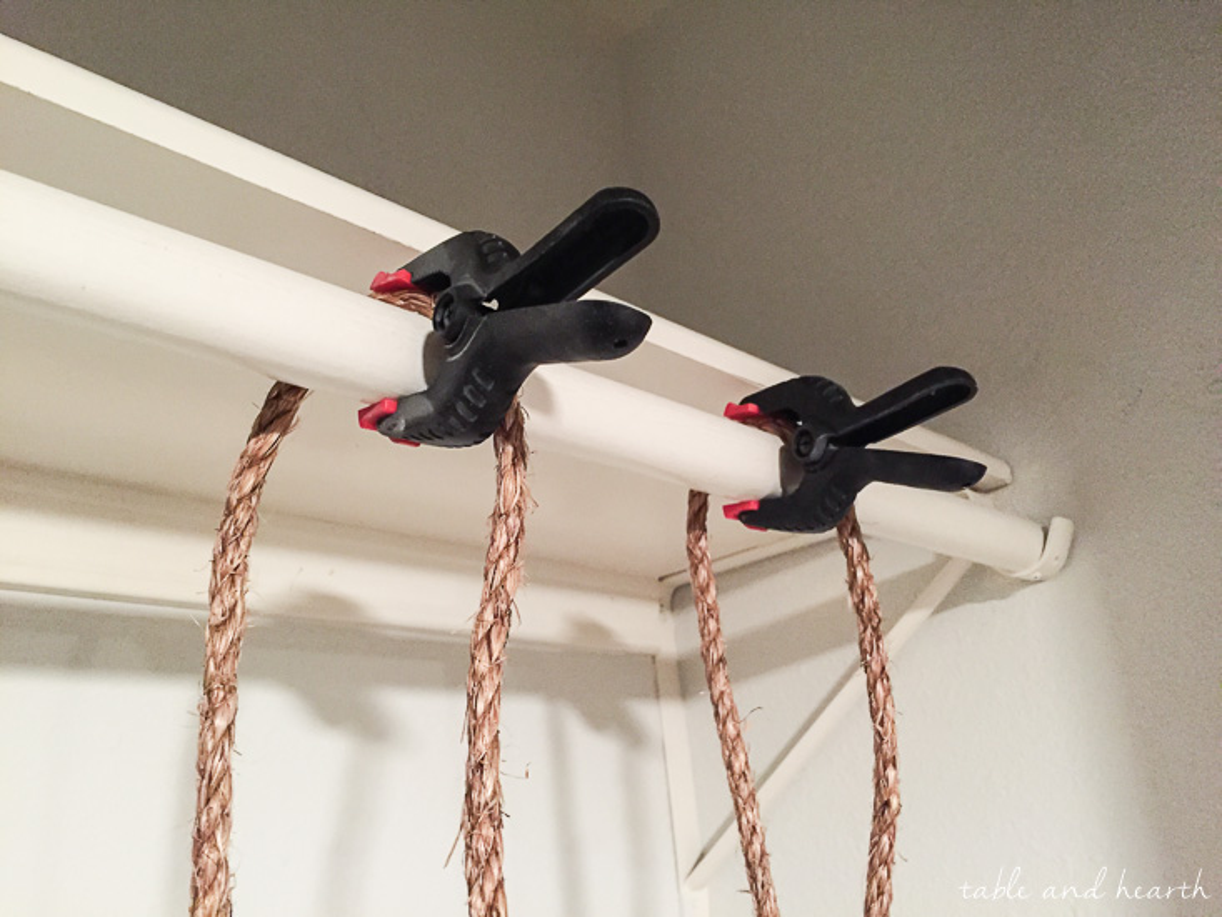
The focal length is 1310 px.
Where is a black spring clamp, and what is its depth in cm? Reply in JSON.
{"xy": [512, 315], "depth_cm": 41.0}
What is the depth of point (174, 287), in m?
0.385
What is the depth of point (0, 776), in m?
0.536
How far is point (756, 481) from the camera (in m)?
0.515
